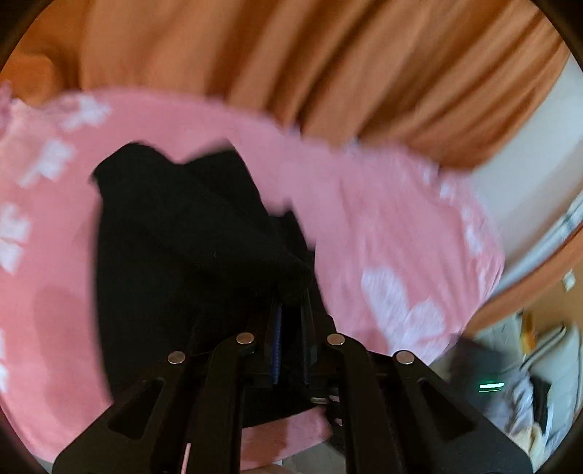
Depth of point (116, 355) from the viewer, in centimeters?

Point (116, 355) sits about 12 centimeters away.

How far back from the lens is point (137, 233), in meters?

0.18 meters or so.

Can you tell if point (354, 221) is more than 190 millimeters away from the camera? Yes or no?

yes

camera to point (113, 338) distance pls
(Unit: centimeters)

It's about 13 centimeters away.

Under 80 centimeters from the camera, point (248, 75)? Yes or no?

yes

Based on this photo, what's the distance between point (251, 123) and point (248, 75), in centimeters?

~11 centimeters

